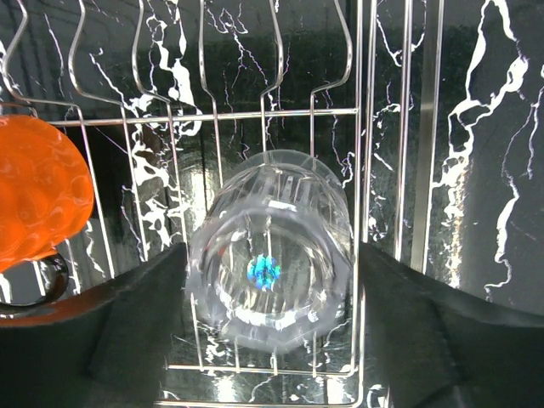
<question>What's the camera's distance to the surface at x=394, y=307 (millimeters)? Tell me briefly.</question>
<answer>The surface at x=394, y=307 sits about 99 mm away.</answer>
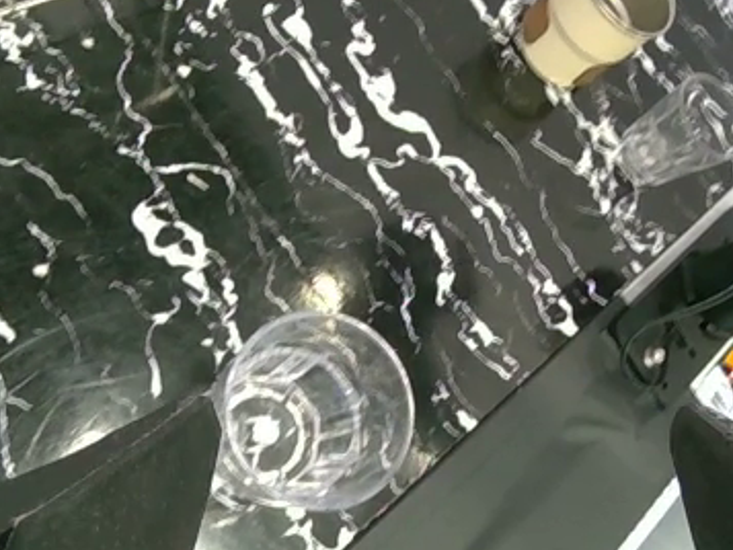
<question>What's the camera's distance to the surface at x=327, y=101 (millimeters)? Tell me briefly.</question>
<answer>The surface at x=327, y=101 sits about 489 mm away.</answer>
